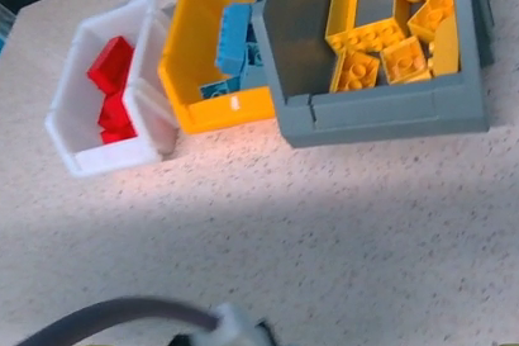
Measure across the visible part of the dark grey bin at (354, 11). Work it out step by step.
Physical size ≈ 16.3 cm
Opposite edges: (253, 11), (490, 11)
Apparent size = 490 − 253 = 237 px
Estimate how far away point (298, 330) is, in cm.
36.5
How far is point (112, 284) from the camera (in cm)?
47.4
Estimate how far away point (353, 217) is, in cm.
38.4
